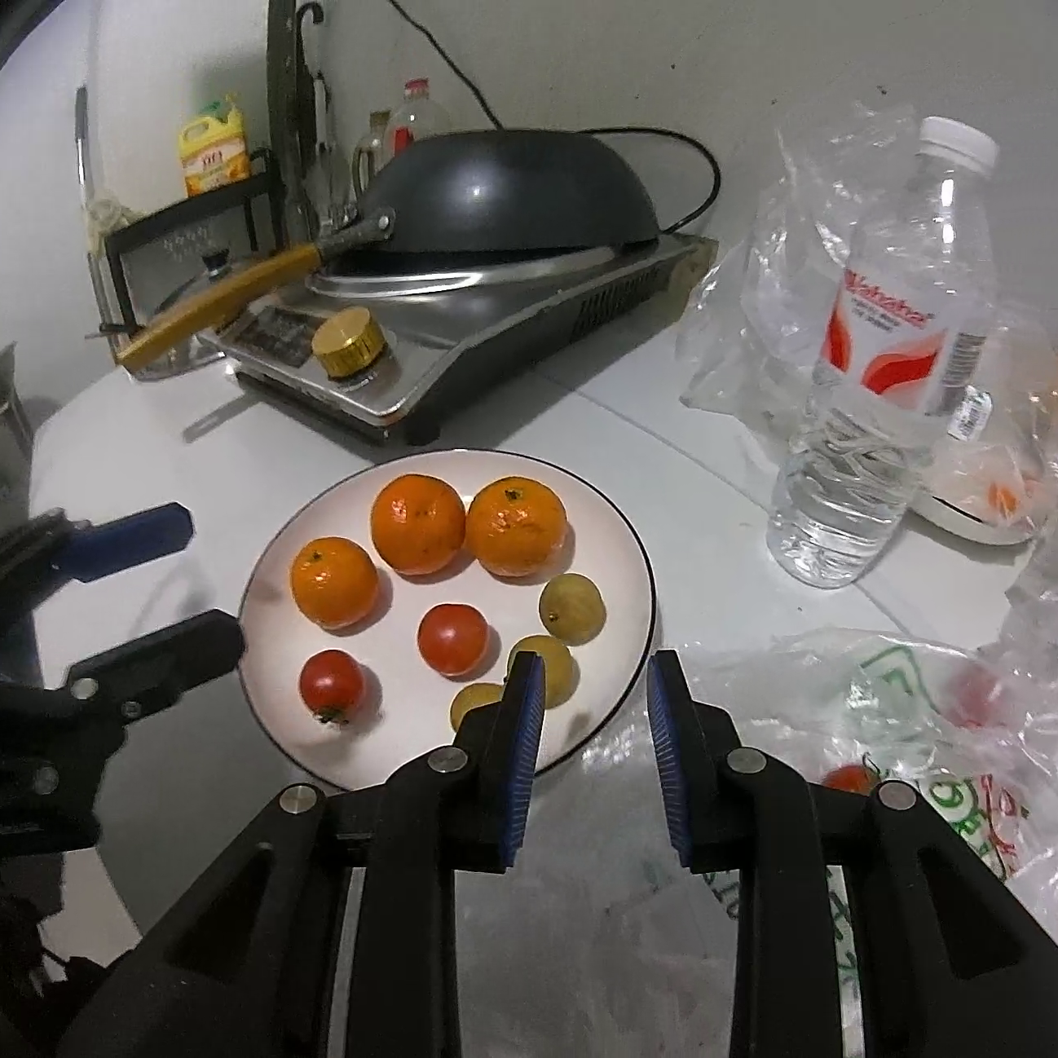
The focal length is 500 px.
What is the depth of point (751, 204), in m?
0.44
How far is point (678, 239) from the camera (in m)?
0.46
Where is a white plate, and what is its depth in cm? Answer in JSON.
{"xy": [354, 756], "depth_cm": 15.6}
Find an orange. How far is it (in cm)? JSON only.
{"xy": [418, 513], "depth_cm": 20.3}
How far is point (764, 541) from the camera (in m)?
0.26
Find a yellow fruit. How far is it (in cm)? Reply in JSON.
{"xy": [562, 675], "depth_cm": 17.6}
